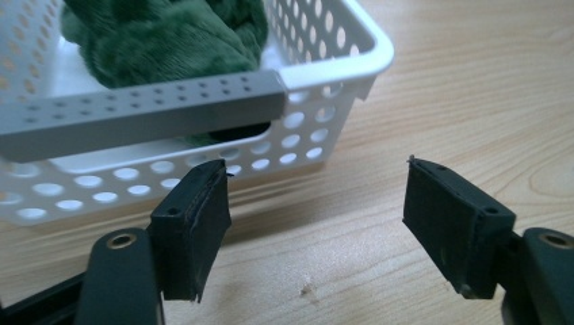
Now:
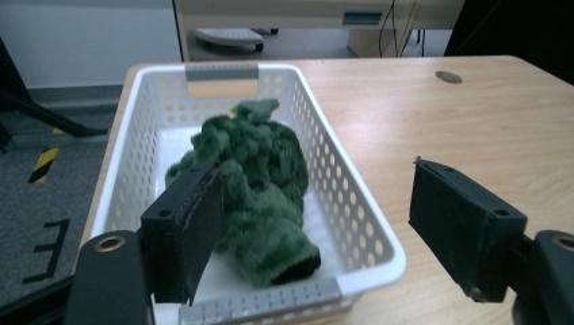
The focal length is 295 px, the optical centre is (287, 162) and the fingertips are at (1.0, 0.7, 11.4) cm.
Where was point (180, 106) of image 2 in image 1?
out of view
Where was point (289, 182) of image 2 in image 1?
[238, 23]
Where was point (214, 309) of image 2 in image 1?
[81, 105]
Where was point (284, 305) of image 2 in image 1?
[189, 102]
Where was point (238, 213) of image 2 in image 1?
[140, 22]
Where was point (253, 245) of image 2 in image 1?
[165, 66]
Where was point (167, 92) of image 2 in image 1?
out of view
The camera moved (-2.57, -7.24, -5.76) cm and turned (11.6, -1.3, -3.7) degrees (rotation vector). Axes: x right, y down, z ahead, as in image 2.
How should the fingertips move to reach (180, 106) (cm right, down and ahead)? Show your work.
In image 1: out of view, so can't triangulate
Depth by eye ≈ 33.4 cm
Right of the camera = (x − centre x) × depth / focal length = (180 − 287) × 33.4 / 295 = -12.1 cm
Down from the camera = (y − centre y) × depth / focal length = (106 − 162) × 33.4 / 295 = -6.3 cm
From the fingertips = (right, down, depth) − fingertips = (-12.1, -6.3, 33.4) − (1.0, 0.7, 11.4) = (-13.1, -7.0, 22.0) cm
Between the fingers? no
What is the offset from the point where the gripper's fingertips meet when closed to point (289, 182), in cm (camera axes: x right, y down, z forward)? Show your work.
In image 1: (238, 23)
Lens distortion: small
With the camera's turn undone = (238, 23) rotated by (-11.6, 1.3, 3.7) degrees = (255, 88)
Parallax in y = 88 − 182 = -94 px
Pixels from centre = 88 − 162 = -74 px
Depth = (focal length × move down − pixels from centre × move ahead) / parallax = (295 × (-7.24) − (-74) × (-5.76)) / (-94) = (-2135.8 − 426.24) / (-94) = -2562.04 / (-94) = 27.3 cm
Right of the camera = (x − centre x) × depth / focal length = (289 − 287) × 27.3 / 295 = 0.2 cm
Down from the camera = (y − centre y) × depth / focal length = (182 − 162) × 27.3 / 295 = 1.9 cm
From the fingertips = (right, down, depth) − fingertips = (0.2, 1.9, 27.3) − (1.0, 0.7, 11.4) = (-0.8, 1.2, 15.9) cm
Between the fingers? no
